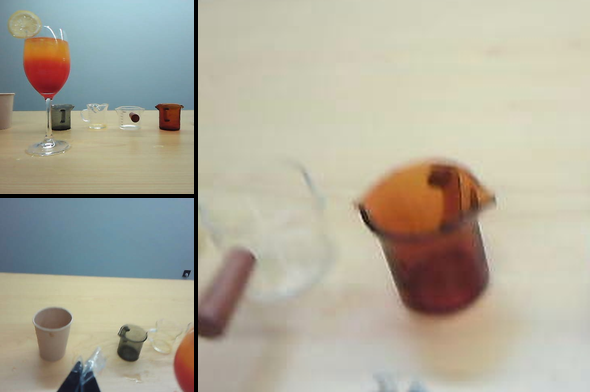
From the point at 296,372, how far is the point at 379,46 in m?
0.335

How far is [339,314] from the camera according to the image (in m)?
0.382

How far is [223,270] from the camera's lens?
363mm

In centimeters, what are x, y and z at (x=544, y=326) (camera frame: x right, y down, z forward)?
(7.4, 6.4, 34.1)

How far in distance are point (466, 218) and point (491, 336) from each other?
2.48 inches

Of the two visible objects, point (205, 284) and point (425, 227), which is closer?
point (425, 227)

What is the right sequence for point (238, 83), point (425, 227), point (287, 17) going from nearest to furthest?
point (425, 227) < point (238, 83) < point (287, 17)

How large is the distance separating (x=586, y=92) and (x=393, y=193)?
0.657 feet

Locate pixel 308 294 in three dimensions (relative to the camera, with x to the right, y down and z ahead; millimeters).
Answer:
(-46, 54, 399)

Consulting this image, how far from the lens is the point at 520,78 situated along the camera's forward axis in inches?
20.37

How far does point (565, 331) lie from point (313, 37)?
416 mm

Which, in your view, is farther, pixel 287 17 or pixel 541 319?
pixel 287 17

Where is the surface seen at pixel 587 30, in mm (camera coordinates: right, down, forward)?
(158, -135, 549)

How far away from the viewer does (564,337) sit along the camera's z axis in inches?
13.11

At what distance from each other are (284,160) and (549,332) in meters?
0.247

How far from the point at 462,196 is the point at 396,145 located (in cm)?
15.1

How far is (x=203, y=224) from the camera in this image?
472 mm

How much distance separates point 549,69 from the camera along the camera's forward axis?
1.698 ft

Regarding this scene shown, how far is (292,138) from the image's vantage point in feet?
1.731

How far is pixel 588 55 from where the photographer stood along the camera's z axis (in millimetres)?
520

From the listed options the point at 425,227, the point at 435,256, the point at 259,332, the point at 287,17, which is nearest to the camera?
the point at 435,256

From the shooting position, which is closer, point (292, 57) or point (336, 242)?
point (336, 242)

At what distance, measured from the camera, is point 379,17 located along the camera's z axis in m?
0.656
